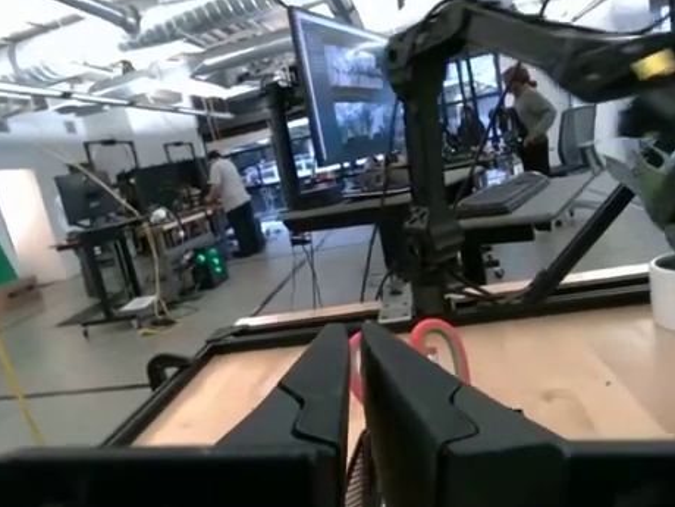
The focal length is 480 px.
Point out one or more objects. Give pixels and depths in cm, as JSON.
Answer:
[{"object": "tabletop you can see people", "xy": [514, 205], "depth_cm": 114.0}]

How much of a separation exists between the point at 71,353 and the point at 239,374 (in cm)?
366.6

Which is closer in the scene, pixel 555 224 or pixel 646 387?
pixel 646 387

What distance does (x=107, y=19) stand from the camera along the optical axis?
4067 mm

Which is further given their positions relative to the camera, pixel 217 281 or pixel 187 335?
pixel 217 281

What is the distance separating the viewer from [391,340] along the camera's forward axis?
3.73 inches

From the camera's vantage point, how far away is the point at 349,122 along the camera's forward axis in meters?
1.414

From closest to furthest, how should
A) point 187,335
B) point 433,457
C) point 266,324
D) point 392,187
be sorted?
1. point 433,457
2. point 266,324
3. point 392,187
4. point 187,335

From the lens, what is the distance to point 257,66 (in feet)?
18.011

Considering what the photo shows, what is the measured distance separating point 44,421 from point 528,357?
2889 mm

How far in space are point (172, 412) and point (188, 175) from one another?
4.697 meters

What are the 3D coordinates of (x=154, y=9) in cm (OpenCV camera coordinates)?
(-173.1, -230.5, 436.9)

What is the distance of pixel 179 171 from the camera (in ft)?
15.919

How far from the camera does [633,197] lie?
24.99 inches

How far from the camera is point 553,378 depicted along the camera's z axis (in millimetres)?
524

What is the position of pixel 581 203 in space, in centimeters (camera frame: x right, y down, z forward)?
(57.2, -11.7, 115.6)

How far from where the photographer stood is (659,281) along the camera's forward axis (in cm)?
58.0

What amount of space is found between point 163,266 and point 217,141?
5.947 feet
